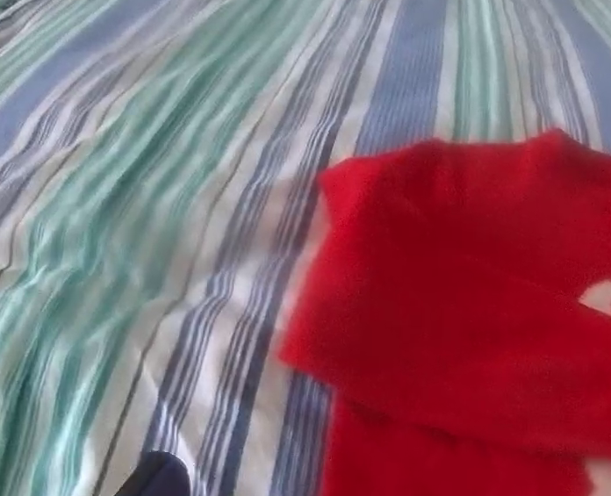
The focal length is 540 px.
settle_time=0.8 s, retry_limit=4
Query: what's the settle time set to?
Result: The settle time is 0.8 s.
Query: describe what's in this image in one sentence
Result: A red piece of clothing or fabric lies on striped bedding in blue, green and white, with a dark rounded tip poking in at the bottom edge.
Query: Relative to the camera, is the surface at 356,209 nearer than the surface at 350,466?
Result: no
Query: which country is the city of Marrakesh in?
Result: Morocco
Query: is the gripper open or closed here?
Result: Can't tell, only one dark tip shows
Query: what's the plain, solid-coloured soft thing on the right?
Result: A red garment or cloth
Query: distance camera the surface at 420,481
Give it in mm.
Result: 207
